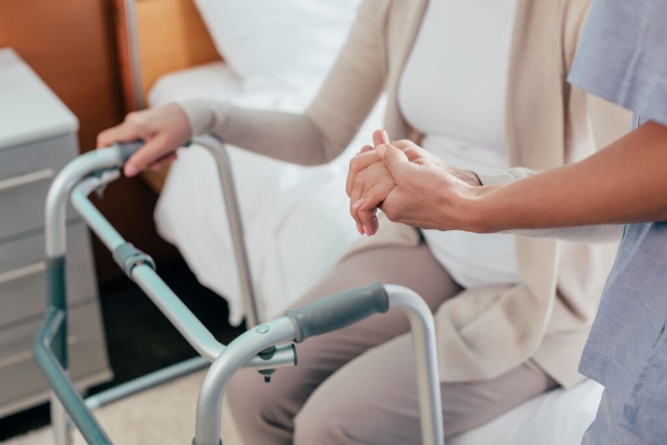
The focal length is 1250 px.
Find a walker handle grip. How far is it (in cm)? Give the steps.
Pixel: (338, 311)
Edge pixels: (294, 327), (387, 295)
Size in pixels = √((387 − 294)² + (327 − 295)²) = 98 px
Actual size ≈ 10.8 cm
Depth = focal length × actual size ÷ size in pixels = 1250 × 10.8 ÷ 98 = 137.8 cm
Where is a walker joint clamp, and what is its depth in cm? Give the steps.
Pixel: (131, 258)
Edge pixels: (113, 253), (155, 264)
Size in pixels = √((155 − 113)² + (264 − 253)²) = 43 px
Actual size ≈ 5.4 cm
Depth = focal length × actual size ÷ size in pixels = 1250 × 5.4 ÷ 43 = 157.0 cm
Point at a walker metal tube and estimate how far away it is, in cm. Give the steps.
Pixel: (160, 286)
Edge pixels: (72, 192), (256, 368)
Size in pixels = √((256 − 72)² + (368 − 192)²) = 255 px
Actual size ≈ 29.8 cm
Depth = focal length × actual size ÷ size in pixels = 1250 × 29.8 ÷ 255 = 146.1 cm
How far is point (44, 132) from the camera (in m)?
2.173
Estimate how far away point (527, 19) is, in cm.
161.1
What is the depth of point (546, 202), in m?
1.174
